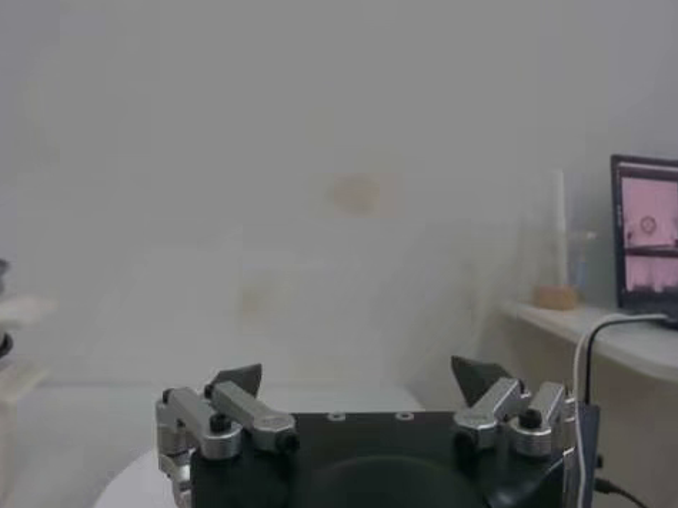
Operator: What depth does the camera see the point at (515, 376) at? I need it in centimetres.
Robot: 85.0 centimetres.
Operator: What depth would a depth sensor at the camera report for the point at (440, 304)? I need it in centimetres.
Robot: 81.1 centimetres.
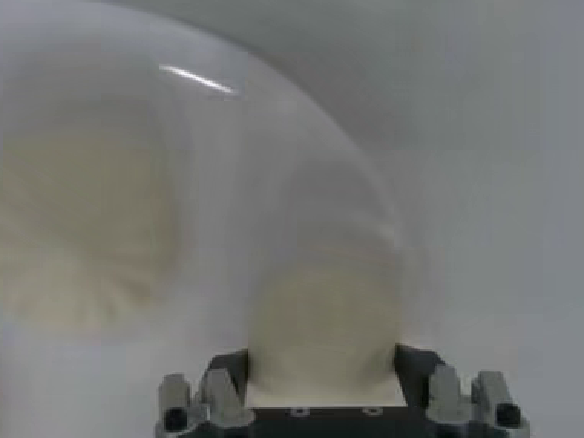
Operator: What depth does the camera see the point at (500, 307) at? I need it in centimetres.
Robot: 28.8 centimetres.
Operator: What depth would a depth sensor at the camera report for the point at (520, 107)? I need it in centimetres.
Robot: 29.0 centimetres.
